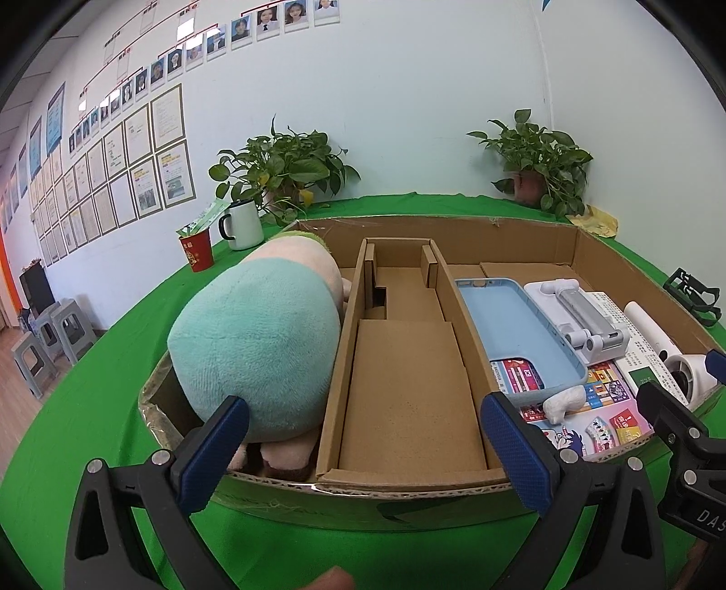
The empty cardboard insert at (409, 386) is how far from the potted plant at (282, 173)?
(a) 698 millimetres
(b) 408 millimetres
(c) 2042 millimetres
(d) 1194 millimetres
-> a
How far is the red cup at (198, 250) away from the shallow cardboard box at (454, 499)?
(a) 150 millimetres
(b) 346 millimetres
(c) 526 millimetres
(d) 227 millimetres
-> c
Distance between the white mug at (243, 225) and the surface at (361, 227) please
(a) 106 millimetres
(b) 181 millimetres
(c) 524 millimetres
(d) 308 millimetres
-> d
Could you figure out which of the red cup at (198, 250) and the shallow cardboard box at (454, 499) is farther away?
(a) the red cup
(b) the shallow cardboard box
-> a
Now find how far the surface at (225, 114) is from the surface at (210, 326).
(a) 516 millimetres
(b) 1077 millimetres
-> b
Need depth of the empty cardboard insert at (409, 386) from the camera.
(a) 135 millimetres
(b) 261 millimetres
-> a
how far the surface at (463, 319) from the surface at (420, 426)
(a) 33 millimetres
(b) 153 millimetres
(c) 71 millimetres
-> c
